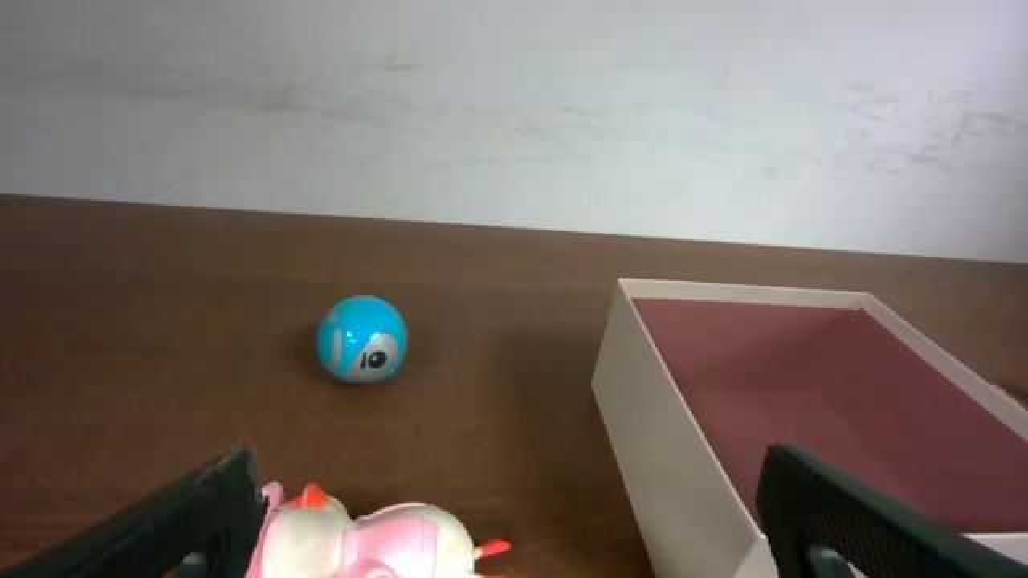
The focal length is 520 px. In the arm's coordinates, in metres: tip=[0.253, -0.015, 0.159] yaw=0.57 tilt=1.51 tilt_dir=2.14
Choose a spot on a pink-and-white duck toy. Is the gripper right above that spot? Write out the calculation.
Pink-and-white duck toy: pixel (405, 543)
Where the gripper would land: below the image
Gap right in the image ≈ -0.029 m
Gap up in the image ≈ 0.066 m
Image right, in the arm's axes = (cos(yaw), sin(yaw)) = (cos(0.57), sin(0.57)) = (0.842, 0.540)
Image up, in the arm's axes = (-sin(yaw), cos(yaw)) = (-0.540, 0.842)
Move = gap right × image right + gap up × image up = -0.029 × (0.842, 0.540) + 0.066 × (-0.540, 0.842) = (-0.060, 0.040) m
Goal = tip + move = (0.253, -0.015) + (-0.060, 0.040) = (0.193, 0.025) m
Length of the move = √((-0.060)² + 0.040²) = 0.072 m
Lined up (within 0.02 m)? 0.072 ≥ 0.02, so no
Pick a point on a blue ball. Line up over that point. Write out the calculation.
Blue ball: pixel (362, 331)
Where the gripper would land: below the image
Gap right in the image ≈ -0.084 m
Gap up in the image ≈ 0.210 m
Image right, in the arm's axes = (cos(yaw), sin(yaw)) = (cos(0.57), sin(0.57)) = (0.842, 0.540)
Image up, in the arm's axes = (-sin(yaw), cos(yaw)) = (-0.540, 0.842)
Move = gap right × image right + gap up × image up = -0.084 × (0.842, 0.540) + 0.210 × (-0.540, 0.842) = (-0.184, 0.131) m
Goal = tip + move = (0.253, -0.015) + (-0.184, 0.131) = (0.069, 0.116) m
Length of the move = √((-0.184)² + 0.131²) = 0.226 m
Lined up to begin with (within 0.02 m)? 0.226 ≥ 0.02, so no
